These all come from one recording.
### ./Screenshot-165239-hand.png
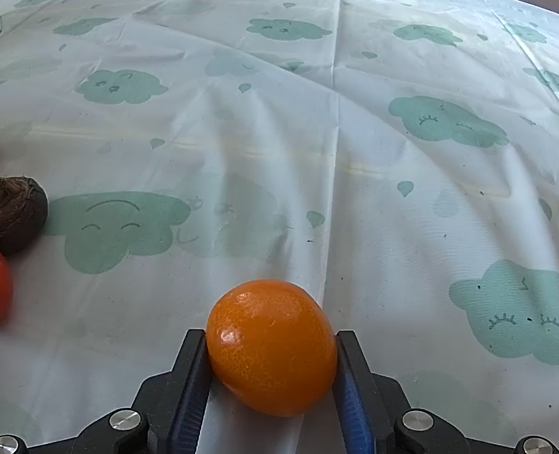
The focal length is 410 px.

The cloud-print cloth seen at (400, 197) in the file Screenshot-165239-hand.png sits 6.9 inches from the camera.
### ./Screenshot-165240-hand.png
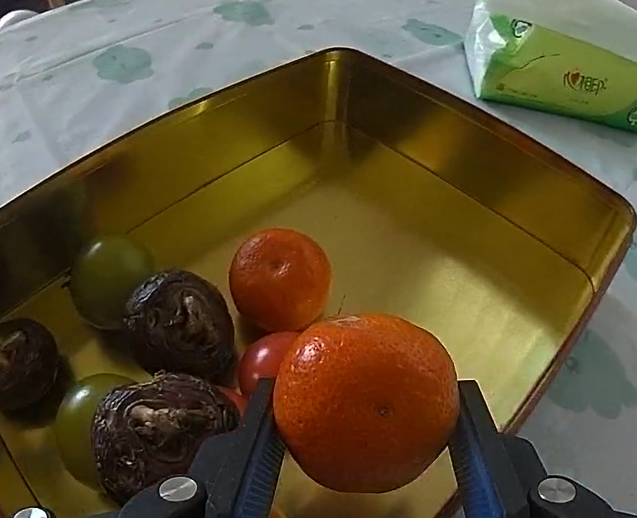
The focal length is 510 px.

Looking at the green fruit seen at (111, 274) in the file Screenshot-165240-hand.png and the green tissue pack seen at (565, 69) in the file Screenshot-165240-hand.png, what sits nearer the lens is the green fruit.
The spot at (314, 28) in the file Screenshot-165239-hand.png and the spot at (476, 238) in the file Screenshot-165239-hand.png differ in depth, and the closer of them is the spot at (476, 238) in the file Screenshot-165239-hand.png.
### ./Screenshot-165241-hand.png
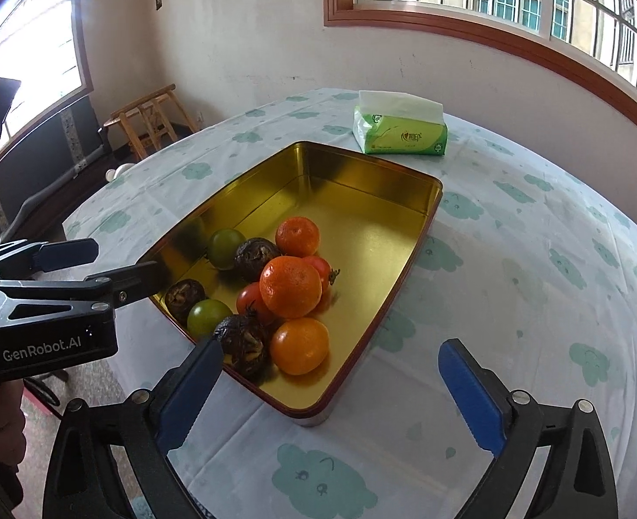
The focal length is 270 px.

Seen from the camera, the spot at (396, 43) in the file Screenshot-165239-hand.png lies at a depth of 11.3 inches.
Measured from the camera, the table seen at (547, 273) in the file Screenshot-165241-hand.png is 8.3 inches away.
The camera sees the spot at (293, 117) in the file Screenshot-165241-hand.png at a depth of 19.7 inches.
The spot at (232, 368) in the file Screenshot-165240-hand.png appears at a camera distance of 6.8 inches.
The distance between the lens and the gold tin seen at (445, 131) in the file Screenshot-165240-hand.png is 9.3 inches.
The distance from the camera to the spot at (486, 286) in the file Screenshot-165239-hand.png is 5.7 inches.
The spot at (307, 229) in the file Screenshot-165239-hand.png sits 6.3 inches from the camera.
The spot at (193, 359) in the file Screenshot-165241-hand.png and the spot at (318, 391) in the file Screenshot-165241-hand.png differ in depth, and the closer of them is the spot at (193, 359) in the file Screenshot-165241-hand.png.
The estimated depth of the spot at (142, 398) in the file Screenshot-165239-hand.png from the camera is 3.4 inches.
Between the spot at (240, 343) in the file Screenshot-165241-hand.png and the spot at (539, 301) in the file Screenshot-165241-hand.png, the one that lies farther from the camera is the spot at (539, 301) in the file Screenshot-165241-hand.png.
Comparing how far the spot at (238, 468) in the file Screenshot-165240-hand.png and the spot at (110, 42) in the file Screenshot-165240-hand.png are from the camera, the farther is the spot at (110, 42) in the file Screenshot-165240-hand.png.
